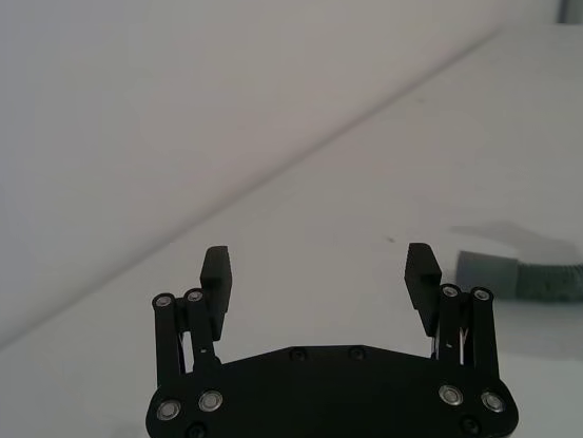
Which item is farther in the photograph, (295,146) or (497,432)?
(295,146)

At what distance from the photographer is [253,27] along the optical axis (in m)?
0.36

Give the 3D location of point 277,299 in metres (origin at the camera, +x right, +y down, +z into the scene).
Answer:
(-0.009, 0.056, 0.292)

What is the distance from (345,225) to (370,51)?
0.25 meters

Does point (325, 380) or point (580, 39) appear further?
point (580, 39)

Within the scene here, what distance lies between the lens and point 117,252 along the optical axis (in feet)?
1.16

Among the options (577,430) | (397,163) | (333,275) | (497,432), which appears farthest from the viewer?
(397,163)

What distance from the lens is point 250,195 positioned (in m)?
0.42

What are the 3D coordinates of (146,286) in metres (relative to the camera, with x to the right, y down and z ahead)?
(-0.110, 0.051, 0.319)

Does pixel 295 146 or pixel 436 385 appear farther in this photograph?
pixel 295 146

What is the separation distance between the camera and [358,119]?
524 mm

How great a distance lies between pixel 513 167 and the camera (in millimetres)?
416

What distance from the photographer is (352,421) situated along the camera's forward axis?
0.09 m

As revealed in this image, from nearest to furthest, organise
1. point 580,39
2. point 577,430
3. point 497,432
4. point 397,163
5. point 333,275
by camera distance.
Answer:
point 497,432
point 577,430
point 333,275
point 397,163
point 580,39

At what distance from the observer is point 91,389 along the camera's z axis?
9.74 inches

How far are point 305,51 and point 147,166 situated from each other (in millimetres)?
196

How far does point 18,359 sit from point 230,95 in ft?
0.84

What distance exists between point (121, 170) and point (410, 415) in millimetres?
301

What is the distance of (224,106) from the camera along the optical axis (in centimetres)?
37.4

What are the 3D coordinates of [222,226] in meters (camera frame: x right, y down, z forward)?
(-0.062, 0.007, 0.377)

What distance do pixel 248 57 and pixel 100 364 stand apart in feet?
0.90

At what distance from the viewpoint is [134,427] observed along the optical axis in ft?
0.74

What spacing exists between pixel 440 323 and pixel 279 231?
0.787 ft
